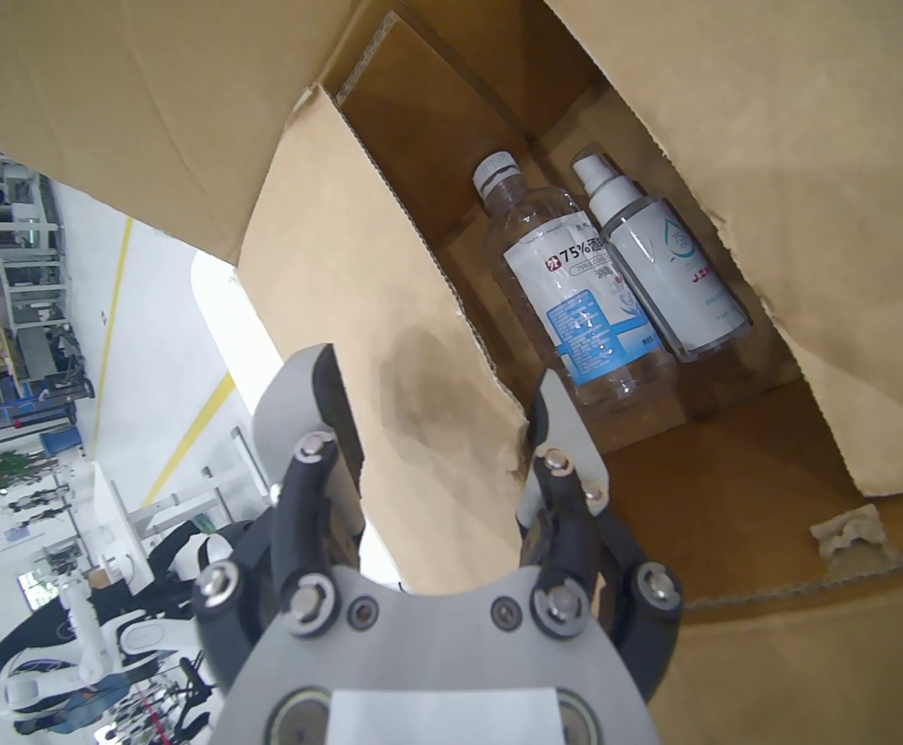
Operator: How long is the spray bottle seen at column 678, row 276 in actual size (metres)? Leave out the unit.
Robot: 0.138
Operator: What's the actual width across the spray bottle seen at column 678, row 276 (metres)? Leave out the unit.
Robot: 0.042
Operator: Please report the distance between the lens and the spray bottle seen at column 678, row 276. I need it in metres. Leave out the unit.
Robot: 0.178
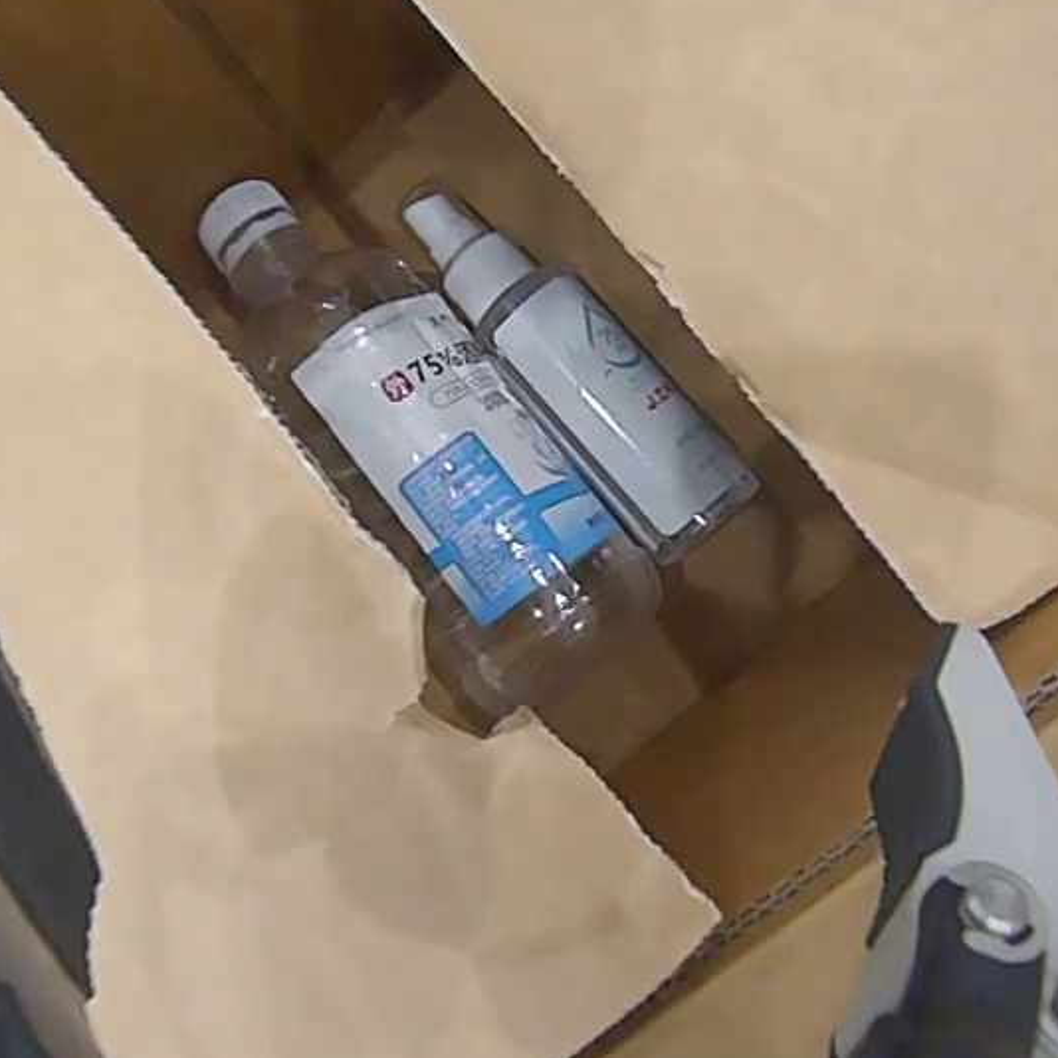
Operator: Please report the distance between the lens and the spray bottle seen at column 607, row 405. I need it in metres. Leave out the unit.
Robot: 0.280
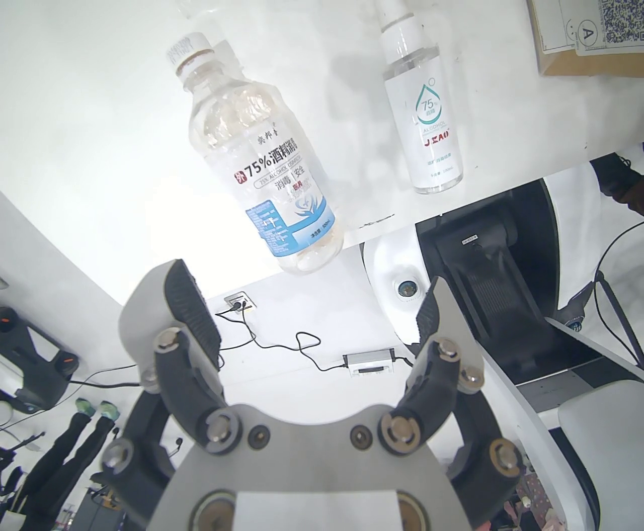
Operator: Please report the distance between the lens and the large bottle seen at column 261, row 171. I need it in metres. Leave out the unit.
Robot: 0.161
